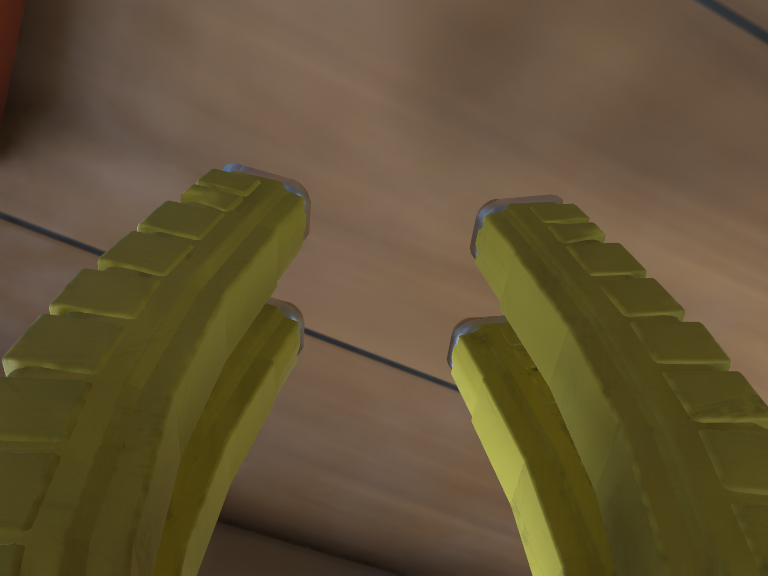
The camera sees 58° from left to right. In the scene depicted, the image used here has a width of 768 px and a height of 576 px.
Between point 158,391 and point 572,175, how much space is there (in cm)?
14.8

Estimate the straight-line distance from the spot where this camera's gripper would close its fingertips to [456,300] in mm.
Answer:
80

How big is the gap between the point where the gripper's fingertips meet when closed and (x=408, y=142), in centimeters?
6.2

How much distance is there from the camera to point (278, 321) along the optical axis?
0.481 ft

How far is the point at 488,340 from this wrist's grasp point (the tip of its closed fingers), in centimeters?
2.5

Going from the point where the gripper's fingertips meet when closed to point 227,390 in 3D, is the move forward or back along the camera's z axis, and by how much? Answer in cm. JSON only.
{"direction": "back", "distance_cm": 1.9}

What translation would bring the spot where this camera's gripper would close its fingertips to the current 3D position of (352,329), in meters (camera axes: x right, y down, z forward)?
(-0.011, 0.014, 0.083)

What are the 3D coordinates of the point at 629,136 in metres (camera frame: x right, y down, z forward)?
(0.069, -0.042, 0.193)

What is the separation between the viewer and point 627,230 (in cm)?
20.9

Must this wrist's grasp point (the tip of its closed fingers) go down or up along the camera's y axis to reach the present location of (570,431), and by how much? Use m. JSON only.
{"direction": "down", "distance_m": 0.022}

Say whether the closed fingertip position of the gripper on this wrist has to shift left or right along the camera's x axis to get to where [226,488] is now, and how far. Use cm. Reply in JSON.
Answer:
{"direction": "left", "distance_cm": 2.8}

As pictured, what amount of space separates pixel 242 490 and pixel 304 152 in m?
0.146

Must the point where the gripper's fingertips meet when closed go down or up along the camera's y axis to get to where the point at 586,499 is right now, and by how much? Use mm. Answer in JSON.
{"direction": "down", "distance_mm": 35}

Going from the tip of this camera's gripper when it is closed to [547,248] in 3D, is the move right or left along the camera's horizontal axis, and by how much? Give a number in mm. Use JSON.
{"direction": "right", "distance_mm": 29}

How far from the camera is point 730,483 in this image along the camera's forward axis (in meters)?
0.080

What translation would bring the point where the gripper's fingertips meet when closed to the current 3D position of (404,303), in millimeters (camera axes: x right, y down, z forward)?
(7, 5, 77)

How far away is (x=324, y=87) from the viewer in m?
0.185

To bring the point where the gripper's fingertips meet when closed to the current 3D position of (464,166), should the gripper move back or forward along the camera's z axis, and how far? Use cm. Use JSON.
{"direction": "forward", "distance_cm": 5.1}

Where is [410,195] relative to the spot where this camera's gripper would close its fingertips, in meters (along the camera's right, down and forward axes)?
(0.008, -0.027, 0.056)

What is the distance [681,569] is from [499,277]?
0.216 ft
